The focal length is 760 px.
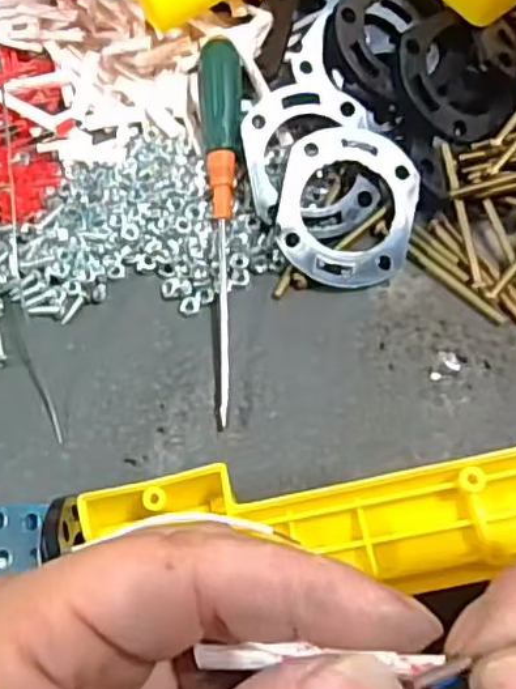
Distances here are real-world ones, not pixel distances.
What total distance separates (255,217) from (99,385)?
86 mm

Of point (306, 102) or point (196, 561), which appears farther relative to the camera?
point (306, 102)

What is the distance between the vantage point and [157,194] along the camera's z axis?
0.286 meters

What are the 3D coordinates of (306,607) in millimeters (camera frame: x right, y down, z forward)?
(8, 45, 140)

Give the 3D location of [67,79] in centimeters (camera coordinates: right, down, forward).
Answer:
(-7.9, -11.0, 30.1)

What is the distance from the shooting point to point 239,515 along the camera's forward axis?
23.9 centimetres

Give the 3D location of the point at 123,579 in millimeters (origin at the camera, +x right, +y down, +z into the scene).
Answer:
(-24, 42, 139)

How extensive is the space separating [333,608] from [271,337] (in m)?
0.152

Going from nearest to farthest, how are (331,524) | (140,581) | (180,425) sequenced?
(140,581) < (331,524) < (180,425)

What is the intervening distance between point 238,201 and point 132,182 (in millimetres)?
42

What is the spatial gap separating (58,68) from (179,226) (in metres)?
0.091

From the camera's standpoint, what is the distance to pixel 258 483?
0.872ft

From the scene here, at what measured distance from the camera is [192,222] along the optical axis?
285mm

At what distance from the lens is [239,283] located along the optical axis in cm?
28.7

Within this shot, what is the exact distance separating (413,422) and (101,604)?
157mm

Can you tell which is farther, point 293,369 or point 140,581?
point 293,369

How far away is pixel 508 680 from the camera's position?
131 mm

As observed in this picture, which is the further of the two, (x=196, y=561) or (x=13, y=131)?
(x=13, y=131)

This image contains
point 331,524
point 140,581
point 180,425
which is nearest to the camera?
point 140,581

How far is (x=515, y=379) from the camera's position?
10.98 inches

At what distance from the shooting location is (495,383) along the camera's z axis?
0.277 metres

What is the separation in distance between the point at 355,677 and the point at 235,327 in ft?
0.533

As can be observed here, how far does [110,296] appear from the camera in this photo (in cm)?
28.4
